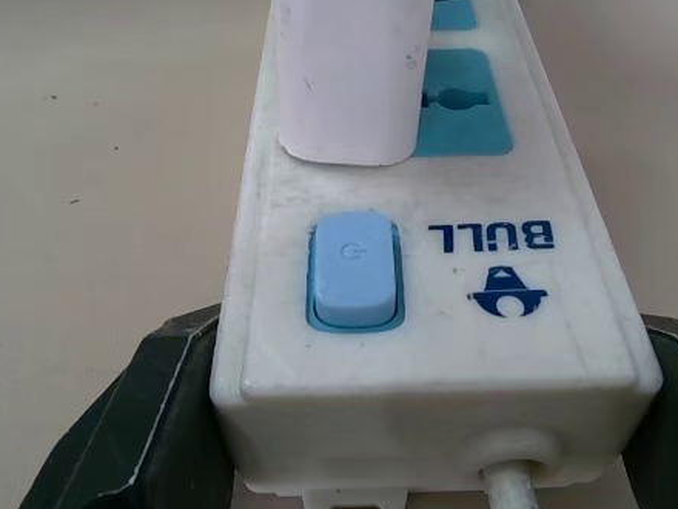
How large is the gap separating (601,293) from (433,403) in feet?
0.089

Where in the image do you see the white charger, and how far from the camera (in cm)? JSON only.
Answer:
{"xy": [347, 37], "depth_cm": 8.1}

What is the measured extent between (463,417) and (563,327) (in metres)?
0.017

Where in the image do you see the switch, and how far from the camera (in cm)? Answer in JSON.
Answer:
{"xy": [353, 273], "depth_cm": 7.8}

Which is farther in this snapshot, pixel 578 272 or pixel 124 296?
pixel 124 296

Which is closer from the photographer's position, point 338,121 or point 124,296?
point 338,121

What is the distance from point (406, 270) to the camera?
0.268 feet

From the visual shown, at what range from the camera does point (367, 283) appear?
3.03 inches

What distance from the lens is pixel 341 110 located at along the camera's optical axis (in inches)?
3.48

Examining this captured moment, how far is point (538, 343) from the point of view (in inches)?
2.87

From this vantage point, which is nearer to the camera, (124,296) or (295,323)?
(295,323)

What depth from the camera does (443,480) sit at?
82 millimetres

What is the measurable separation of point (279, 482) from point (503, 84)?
0.077 meters

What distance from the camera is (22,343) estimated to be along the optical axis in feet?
0.387

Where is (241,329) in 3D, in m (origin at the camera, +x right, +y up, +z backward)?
(-0.012, -0.009, -0.076)

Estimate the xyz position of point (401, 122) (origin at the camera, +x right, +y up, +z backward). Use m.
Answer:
(0.009, 0.020, -0.090)

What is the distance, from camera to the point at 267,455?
78 millimetres

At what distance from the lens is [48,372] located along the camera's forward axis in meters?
0.114
